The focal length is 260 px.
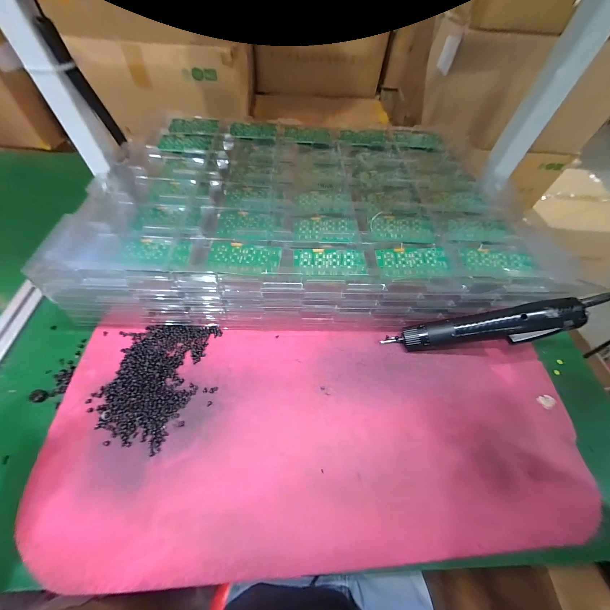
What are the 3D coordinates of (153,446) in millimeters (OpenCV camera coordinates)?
(-166, 155, 288)

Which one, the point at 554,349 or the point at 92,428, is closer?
the point at 92,428

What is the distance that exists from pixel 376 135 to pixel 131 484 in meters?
0.682

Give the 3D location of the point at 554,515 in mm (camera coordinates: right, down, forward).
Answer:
(260, 219, 273)

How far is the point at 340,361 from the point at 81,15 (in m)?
0.958

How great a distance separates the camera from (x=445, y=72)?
2.524ft

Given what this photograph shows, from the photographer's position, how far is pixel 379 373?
35.2 cm

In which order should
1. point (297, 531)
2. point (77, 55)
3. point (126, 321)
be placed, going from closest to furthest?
point (297, 531), point (126, 321), point (77, 55)

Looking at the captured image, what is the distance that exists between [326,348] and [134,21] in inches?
36.46

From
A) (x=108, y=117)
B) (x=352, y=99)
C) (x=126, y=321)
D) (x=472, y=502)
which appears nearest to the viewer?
(x=472, y=502)

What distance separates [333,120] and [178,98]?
669mm

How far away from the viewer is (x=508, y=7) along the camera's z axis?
2.113 feet

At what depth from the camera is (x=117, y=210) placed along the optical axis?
1.221ft

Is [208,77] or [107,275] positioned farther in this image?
[208,77]

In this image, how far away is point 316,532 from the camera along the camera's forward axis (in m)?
0.252

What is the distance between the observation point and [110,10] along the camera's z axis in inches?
24.36

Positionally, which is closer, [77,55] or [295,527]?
[295,527]

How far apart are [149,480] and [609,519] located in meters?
0.481

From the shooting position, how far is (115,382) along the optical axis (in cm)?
32.1

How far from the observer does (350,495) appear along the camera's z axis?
0.896 ft

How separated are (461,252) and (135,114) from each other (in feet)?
3.117

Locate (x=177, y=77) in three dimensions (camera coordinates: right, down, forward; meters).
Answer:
(-0.341, -0.608, 0.700)

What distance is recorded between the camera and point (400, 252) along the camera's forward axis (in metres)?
0.361
